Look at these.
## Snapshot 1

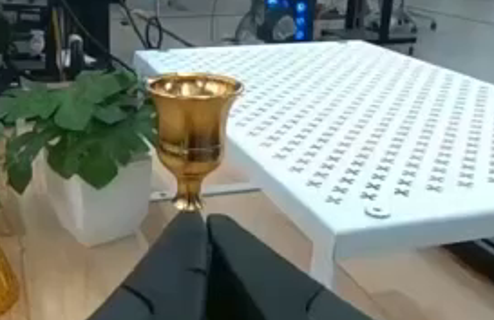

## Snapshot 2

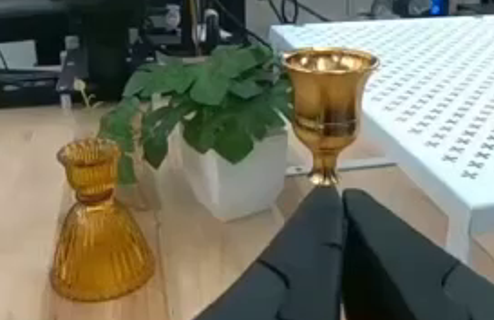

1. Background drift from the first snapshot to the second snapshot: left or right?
Right
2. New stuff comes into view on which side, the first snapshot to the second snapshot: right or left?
Left
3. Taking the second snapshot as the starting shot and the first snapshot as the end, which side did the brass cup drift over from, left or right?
Right
